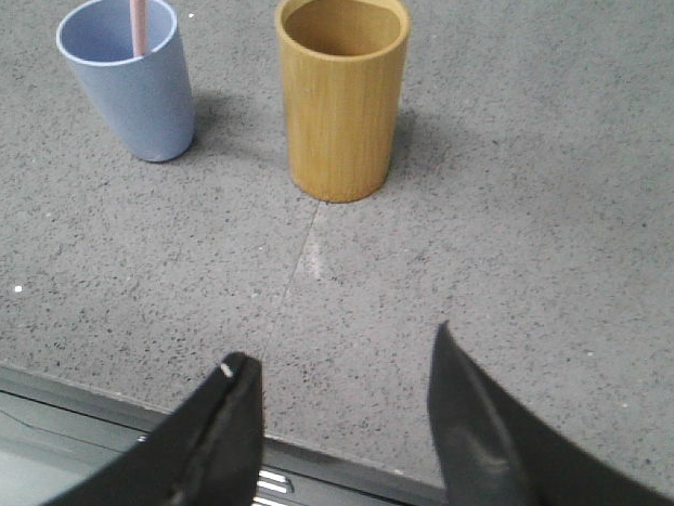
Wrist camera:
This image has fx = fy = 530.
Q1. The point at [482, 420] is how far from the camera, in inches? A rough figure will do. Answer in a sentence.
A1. The point at [482, 420] sits 3 inches from the camera.

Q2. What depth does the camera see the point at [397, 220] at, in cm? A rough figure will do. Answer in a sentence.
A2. In this image, the depth of the point at [397, 220] is roughly 40 centimetres.

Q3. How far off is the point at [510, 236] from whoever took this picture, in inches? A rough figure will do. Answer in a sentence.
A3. The z-distance from the camera to the point at [510, 236] is 15 inches.

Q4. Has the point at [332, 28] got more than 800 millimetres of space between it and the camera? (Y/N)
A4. N

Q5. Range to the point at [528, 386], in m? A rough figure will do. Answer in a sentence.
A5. The point at [528, 386] lies at roughly 0.33 metres from the camera.

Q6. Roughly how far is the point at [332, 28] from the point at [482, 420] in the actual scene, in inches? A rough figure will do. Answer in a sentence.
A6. The point at [332, 28] and the point at [482, 420] are 13 inches apart.

